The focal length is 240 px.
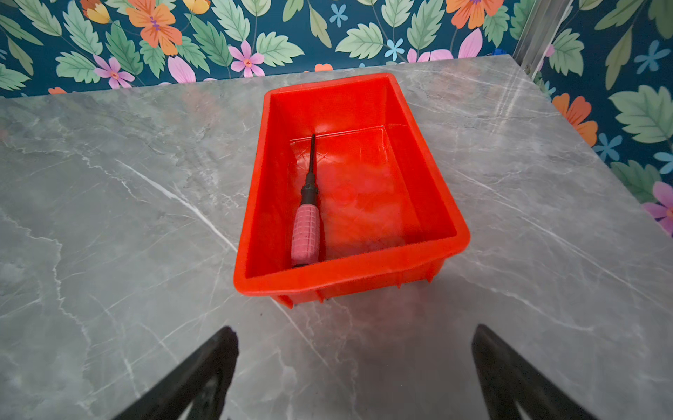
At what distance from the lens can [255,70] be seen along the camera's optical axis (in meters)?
0.425

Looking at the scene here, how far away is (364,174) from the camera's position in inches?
9.66

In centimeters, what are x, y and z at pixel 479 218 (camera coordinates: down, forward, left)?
(1.0, 20.7, -12.2)

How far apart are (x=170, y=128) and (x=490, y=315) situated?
0.418 metres

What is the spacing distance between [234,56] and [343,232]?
0.381 meters

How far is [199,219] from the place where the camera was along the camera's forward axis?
9.14 inches

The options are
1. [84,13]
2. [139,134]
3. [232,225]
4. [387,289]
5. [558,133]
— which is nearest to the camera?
[387,289]

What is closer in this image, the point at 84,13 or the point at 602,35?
the point at 602,35

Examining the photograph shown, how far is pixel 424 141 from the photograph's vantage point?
180 mm

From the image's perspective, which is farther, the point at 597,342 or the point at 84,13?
the point at 84,13

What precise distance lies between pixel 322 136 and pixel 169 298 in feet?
0.686

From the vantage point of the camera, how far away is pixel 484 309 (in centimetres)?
16.5

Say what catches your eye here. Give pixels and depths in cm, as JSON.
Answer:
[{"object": "screwdriver", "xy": [307, 203], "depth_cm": 20.0}, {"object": "bin", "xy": [349, 280], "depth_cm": 12.6}]

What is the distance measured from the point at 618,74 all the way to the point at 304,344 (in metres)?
0.404

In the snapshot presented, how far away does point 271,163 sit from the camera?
7.87 inches

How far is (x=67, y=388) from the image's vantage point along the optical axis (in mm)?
158

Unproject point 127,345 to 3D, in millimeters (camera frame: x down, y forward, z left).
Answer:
(94, 170, 154)

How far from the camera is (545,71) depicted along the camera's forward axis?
1.153 ft
